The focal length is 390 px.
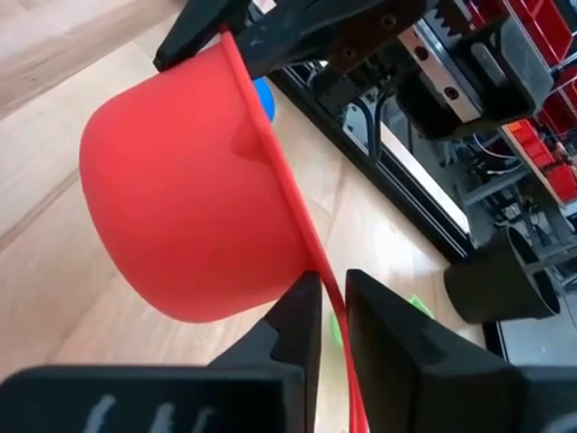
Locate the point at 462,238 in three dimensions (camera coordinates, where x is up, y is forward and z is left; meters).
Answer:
(-0.033, 0.564, -0.254)

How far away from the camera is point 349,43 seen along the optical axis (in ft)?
0.503

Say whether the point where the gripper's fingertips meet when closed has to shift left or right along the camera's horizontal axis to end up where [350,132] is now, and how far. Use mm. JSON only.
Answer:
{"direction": "right", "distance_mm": 63}

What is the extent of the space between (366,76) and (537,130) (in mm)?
3551

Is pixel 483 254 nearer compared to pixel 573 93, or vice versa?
pixel 483 254

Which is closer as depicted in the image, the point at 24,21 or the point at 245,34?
the point at 245,34

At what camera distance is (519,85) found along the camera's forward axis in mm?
135

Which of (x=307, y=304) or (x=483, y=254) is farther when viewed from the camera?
(x=483, y=254)

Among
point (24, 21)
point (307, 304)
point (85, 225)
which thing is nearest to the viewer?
point (307, 304)

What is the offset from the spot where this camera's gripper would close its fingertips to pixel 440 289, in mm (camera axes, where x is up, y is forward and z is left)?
(-73, 381, -181)

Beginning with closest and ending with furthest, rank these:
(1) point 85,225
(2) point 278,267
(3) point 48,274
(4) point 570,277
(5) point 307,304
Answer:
(5) point 307,304 < (2) point 278,267 < (3) point 48,274 < (1) point 85,225 < (4) point 570,277

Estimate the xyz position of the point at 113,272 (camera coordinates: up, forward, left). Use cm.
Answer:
(-3.0, 21.0, 9.5)

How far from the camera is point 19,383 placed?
0.035 m

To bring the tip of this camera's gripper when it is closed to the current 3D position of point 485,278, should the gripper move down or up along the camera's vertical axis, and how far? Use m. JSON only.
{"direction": "down", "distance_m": 0.055}

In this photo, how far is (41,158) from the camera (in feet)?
0.696

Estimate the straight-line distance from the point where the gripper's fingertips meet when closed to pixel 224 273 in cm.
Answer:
3.0

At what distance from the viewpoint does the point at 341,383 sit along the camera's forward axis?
11.38 inches

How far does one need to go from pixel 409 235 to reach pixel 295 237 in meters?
0.430

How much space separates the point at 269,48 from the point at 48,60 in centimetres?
19.7

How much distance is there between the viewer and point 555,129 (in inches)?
140.78

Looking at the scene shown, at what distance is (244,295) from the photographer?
110 millimetres

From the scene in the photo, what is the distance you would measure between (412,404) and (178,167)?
2.78 inches

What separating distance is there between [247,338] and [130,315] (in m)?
0.160

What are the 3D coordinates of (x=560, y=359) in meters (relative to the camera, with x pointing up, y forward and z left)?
(-1.250, 3.341, -2.388)

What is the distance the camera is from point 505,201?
3.977 m

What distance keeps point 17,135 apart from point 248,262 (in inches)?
7.16

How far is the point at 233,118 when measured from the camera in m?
0.093
